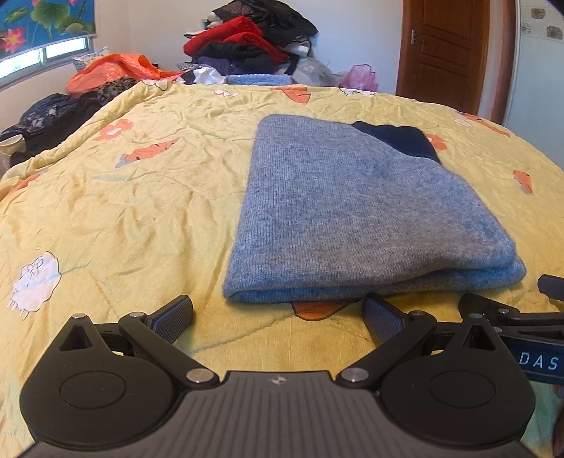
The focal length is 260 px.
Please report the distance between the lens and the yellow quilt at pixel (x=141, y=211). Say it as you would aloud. Twenty-one centimetres.
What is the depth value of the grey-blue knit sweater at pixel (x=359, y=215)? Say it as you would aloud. Eighteen centimetres.
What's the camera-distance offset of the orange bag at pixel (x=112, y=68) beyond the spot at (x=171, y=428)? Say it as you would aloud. Sixty-four centimetres.
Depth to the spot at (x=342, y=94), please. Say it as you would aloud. Fifty-seven centimetres.
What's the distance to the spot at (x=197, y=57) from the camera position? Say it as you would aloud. One hundred forty-four centimetres.
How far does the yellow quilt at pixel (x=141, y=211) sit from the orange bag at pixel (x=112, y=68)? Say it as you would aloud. Eighty-nine centimetres.
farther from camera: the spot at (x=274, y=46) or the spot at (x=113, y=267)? The spot at (x=274, y=46).
